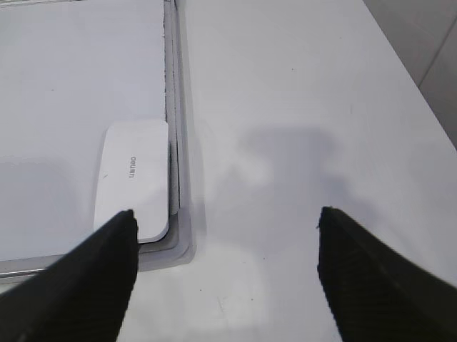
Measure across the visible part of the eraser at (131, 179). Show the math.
Real span ≈ 5.8 cm
Edges: (98, 178), (168, 182)
Span in the image = √((168 − 98)² + (182 − 178)²) = 70 px
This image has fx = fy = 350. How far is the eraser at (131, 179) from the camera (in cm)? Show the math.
Distance = focal length × real span / span in the image = 350 × 5.8 / 70 = 29.0 cm
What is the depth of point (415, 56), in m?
0.614
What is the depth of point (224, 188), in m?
0.340
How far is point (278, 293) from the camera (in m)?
0.283
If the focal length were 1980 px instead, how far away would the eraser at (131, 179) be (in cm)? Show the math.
Distance = focal length × real span / span in the image = 1980 × 5.8 / 70 = 164.1 cm
